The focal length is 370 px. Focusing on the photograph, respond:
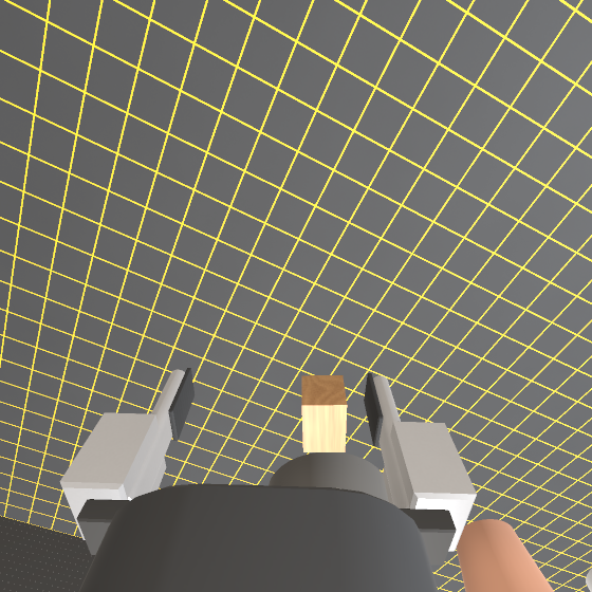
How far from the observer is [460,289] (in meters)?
0.228

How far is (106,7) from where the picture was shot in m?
0.167

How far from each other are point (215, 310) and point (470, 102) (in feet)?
0.598

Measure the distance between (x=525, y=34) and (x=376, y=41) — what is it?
0.222ft

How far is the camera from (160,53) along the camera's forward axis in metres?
0.174

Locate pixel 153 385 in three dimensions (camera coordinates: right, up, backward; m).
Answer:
(-0.103, -0.065, -0.267)

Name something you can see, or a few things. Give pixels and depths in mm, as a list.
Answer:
- cup (497,559): 299 mm
- block (324,413): 238 mm

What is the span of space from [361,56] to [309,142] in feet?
0.145

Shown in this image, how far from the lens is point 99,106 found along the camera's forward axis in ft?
0.607

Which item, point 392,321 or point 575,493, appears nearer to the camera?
point 392,321

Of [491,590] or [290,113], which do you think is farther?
[491,590]

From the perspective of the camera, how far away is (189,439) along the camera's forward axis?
0.958ft

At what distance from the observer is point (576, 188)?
19.9cm

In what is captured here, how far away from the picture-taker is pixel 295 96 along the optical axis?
0.182m

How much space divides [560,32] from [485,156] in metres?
0.058

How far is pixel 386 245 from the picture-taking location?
0.216 m

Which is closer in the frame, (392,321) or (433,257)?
(433,257)

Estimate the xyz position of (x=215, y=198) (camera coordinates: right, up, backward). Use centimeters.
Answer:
(-4.5, 5.4, -20.5)
